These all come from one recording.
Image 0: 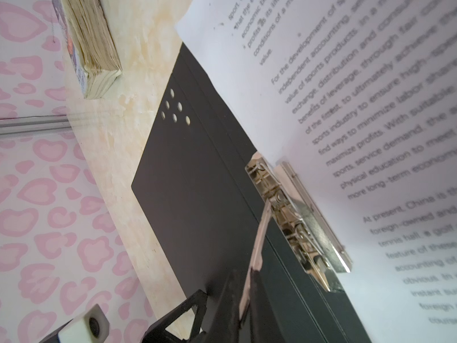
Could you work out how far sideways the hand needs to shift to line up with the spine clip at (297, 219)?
right by 1.4 inches

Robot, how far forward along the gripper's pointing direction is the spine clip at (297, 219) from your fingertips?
1.3 inches

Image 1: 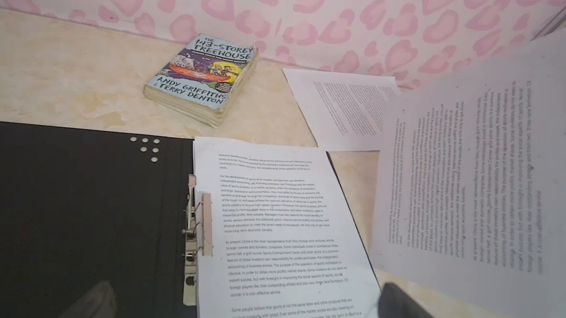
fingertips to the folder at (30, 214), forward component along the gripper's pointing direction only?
6.2 inches

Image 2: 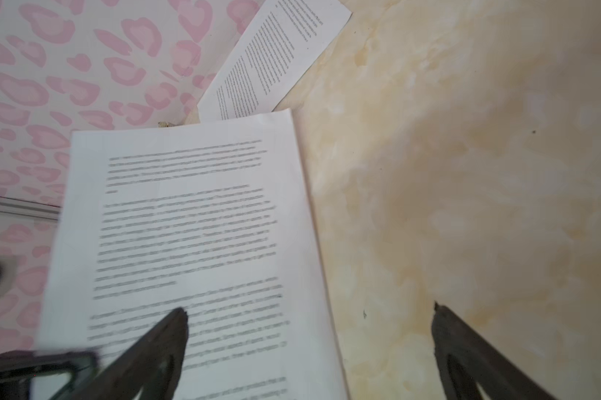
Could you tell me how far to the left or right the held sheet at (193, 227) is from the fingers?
left by 4.1 inches

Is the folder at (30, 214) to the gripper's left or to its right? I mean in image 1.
left

